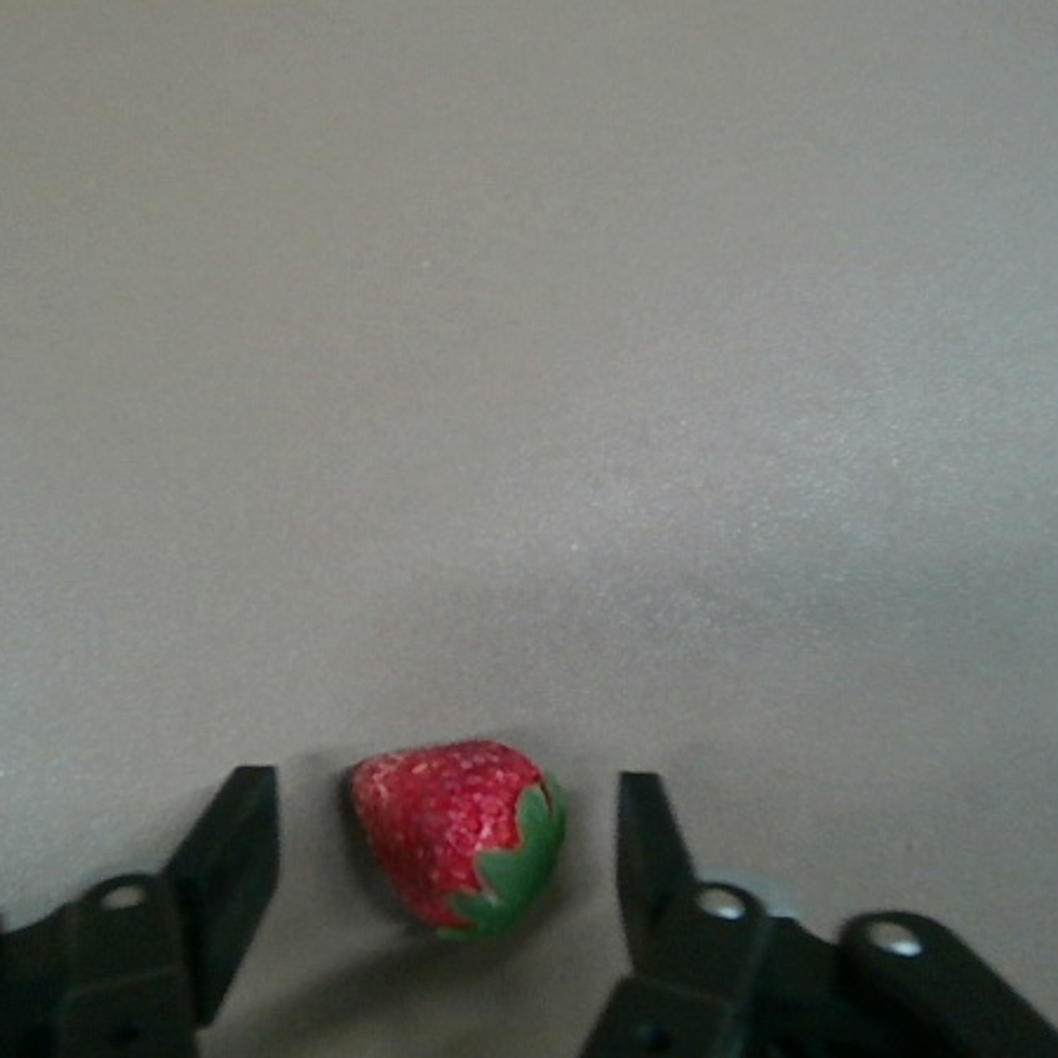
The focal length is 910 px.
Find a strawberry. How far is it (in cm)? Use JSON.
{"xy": [461, 821], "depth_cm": 14.2}
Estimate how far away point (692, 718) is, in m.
0.177
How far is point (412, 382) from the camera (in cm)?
18.5
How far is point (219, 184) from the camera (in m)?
0.189
